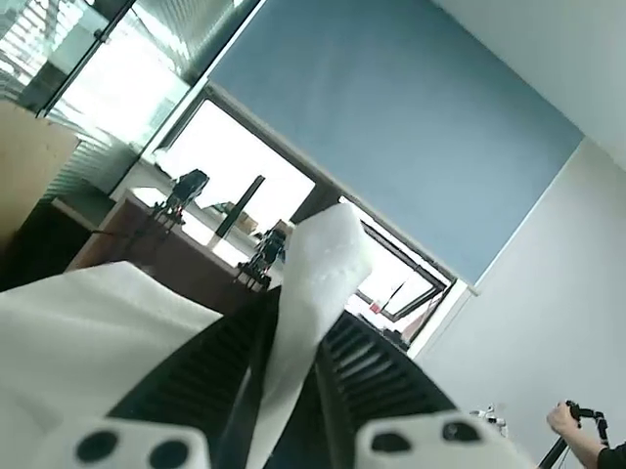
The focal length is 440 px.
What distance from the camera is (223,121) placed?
2278mm

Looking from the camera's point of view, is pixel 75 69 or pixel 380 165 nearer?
pixel 75 69

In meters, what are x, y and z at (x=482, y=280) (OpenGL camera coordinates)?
(0.849, -0.243, -2.332)

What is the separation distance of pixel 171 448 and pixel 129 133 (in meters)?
2.172

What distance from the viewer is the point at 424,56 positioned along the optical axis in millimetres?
2097

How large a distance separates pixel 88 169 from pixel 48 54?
0.581 meters

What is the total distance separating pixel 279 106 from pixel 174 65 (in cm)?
48.6

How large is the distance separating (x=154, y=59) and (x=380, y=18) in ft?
3.375

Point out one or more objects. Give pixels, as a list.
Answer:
- white shirt [313, 265]

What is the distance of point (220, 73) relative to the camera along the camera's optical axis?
2.070 metres

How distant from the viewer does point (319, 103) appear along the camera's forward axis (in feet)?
6.899

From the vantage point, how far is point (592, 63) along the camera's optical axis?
1825 mm

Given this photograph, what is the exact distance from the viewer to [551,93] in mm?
2082

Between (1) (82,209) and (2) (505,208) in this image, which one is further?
(2) (505,208)

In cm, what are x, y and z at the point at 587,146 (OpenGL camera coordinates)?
(135.7, 45.4, -226.2)

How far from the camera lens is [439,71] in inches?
83.12

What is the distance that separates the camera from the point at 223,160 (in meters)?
2.313
